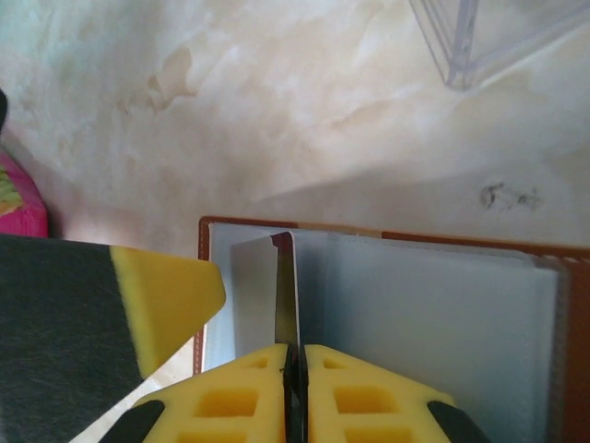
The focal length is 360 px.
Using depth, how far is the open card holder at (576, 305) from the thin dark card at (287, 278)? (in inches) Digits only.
3.0
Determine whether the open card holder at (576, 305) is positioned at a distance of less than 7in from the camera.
yes
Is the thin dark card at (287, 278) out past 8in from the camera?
no
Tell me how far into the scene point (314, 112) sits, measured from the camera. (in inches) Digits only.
5.1
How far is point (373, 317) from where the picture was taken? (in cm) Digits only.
10.9
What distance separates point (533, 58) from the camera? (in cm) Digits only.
8.8
